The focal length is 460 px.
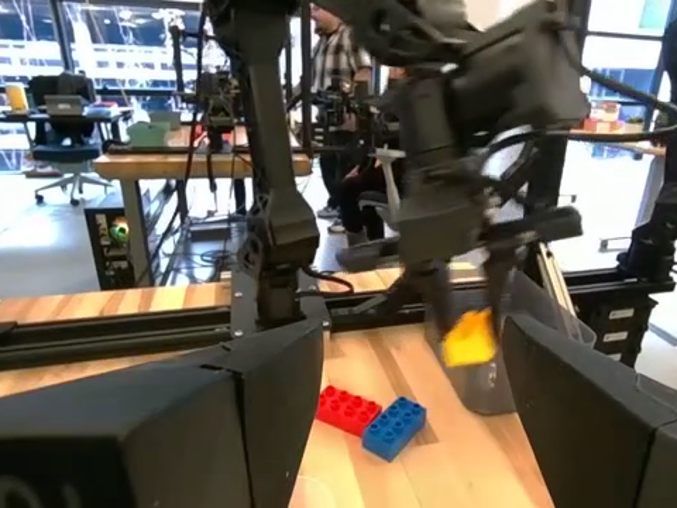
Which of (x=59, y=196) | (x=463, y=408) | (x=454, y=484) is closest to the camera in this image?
(x=454, y=484)

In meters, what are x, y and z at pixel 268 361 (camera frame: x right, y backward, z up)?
(-0.011, -0.075, -0.017)

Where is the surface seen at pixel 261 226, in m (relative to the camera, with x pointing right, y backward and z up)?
(-0.090, -0.550, 0.032)

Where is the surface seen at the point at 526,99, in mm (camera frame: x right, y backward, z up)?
(117, -275, 96)

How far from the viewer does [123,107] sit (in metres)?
3.783

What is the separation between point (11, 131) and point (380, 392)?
4345 mm

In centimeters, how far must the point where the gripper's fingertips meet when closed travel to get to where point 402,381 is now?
42.7

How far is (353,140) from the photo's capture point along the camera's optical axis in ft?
7.206

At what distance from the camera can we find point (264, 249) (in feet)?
1.817

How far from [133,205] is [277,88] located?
4.655 ft

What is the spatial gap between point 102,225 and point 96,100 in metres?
1.968

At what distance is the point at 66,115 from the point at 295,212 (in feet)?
11.787

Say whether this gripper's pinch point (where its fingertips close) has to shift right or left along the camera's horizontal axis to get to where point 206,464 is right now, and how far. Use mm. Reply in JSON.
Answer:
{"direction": "left", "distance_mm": 33}

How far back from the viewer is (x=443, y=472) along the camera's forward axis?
395 mm

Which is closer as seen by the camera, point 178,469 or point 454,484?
point 178,469

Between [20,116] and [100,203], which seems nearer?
[100,203]

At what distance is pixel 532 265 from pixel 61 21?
4.271 meters

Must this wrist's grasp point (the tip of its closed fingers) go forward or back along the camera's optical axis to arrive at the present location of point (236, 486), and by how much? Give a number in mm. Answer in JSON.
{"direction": "back", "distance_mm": 48}

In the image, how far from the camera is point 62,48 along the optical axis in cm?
370.4

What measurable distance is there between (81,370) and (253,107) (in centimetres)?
35.6

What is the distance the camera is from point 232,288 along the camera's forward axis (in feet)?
2.194

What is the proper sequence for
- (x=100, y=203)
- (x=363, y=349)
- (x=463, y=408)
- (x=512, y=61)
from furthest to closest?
(x=100, y=203), (x=363, y=349), (x=463, y=408), (x=512, y=61)

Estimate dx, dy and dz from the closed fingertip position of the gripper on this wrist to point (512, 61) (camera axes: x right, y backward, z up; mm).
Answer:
(89, -165, 138)

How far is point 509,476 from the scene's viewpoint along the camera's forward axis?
0.389m

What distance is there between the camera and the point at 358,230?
2.300m

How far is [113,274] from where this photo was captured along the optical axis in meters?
2.356
